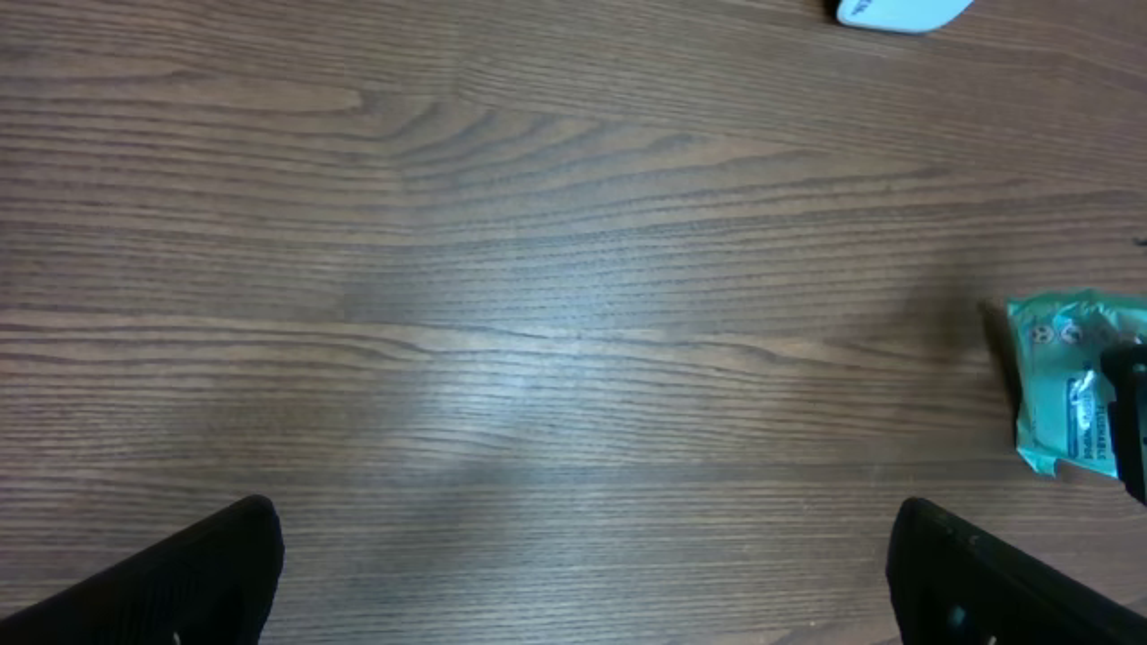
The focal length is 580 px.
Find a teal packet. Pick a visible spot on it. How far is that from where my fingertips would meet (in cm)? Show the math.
Where the fingertips would meet: pixel (571, 530), depth: about 9.5 cm
Teal packet: pixel (1069, 325), depth: about 31.6 cm
Ahead = object depth - fingertip depth = 31.6 - 9.5 = 22.1 cm
Right of the fingertips: about 27.1 cm
Down from the fingertips: about -3.4 cm
Distance = sqrt(ahead^2 + right^2 + down^2) = sqrt(22.1^2 + 27.1^2 + (-3.4)^2) = 35.1 cm
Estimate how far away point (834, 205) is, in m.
0.361
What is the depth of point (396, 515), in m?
0.280
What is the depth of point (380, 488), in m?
0.280
